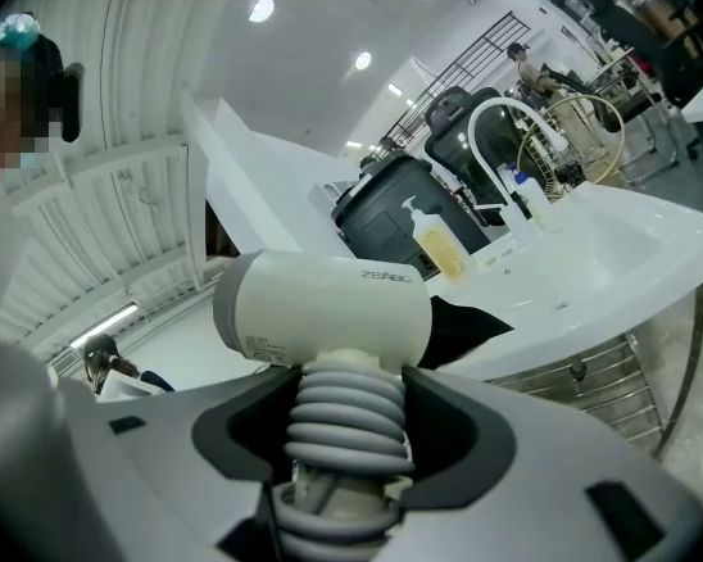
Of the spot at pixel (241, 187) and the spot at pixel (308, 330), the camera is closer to the spot at pixel (308, 330).
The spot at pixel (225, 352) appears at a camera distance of 3169 millimeters.
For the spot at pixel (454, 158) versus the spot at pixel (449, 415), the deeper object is the spot at pixel (454, 158).
